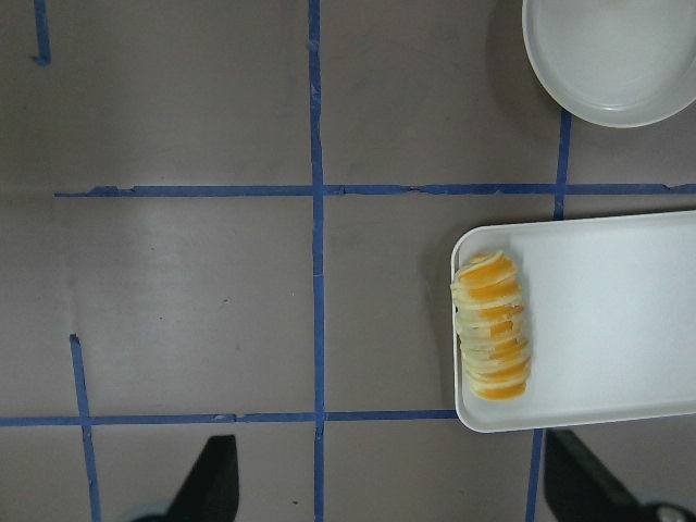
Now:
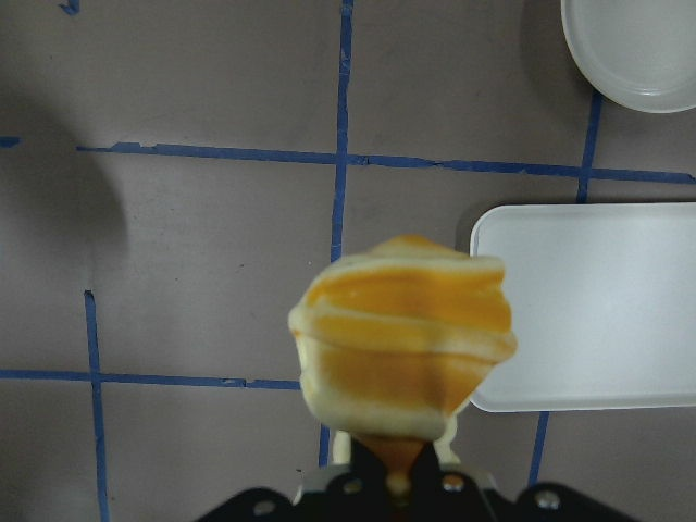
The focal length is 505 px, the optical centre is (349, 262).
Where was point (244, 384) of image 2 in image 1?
[234, 419]
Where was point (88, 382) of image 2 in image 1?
[78, 426]
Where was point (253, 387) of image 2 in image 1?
[244, 422]
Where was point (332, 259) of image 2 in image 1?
[314, 288]
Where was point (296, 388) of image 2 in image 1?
[288, 420]
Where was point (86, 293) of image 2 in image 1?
[71, 337]
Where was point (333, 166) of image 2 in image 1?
[310, 198]
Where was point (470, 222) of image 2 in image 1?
[449, 244]
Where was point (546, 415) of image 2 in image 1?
[540, 433]
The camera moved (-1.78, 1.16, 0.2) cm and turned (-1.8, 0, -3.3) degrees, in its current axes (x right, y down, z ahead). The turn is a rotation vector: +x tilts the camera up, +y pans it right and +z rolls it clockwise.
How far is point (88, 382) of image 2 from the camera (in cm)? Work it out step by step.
Same point in image 1: (78, 426)
Lens distortion: small
Corrected for the turn = (78, 426) rotated by (1.8, 0, 3.3) degrees = (72, 393)
Parallax in x = 72 - 88 = -16 px
Pixels from centre = 72 - 349 = -277 px
Depth = (focal length * move right - pixels from centre * move ahead) / parallax = (505 * (-1.78) - (-277) * 0.2) / (-16) = (-898.9 - (-55.4)) / (-16) = -843.5 / (-16) = 52.7 cm
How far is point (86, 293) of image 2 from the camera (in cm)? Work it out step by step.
Same point in image 1: (71, 337)
Lens distortion: small
Corrected for the turn = (71, 337) rotated by (1.8, 0, 3.3) degrees = (69, 305)
Parallax in x = 69 - 86 = -17 px
Pixels from centre = 69 - 349 = -280 px
Depth = (focal length * move right - pixels from centre * move ahead) / parallax = (505 * (-1.78) - (-280) * 0.2) / (-17) = (-898.9 - (-56)) / (-17) = -842.9 / (-17) = 49.6 cm
